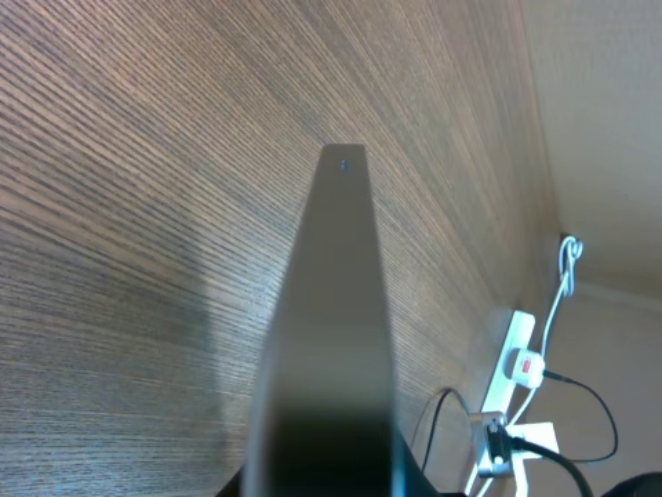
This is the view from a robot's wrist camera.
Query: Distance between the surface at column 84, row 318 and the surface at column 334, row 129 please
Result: Roughly 157 mm in a straight line.
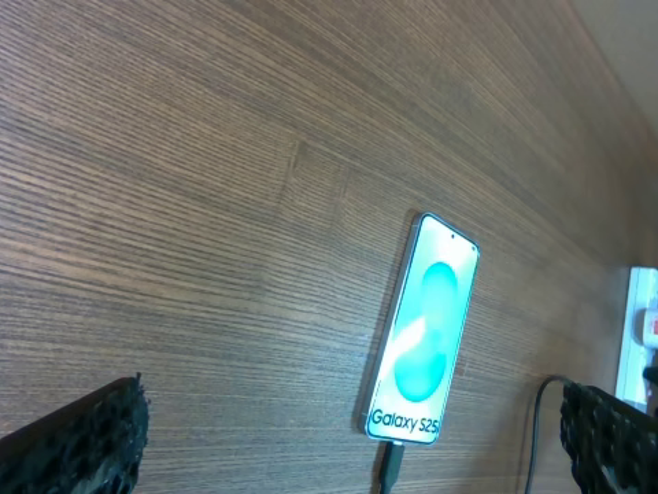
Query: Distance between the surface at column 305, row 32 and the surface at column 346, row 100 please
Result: Roughly 43 mm in a straight line.
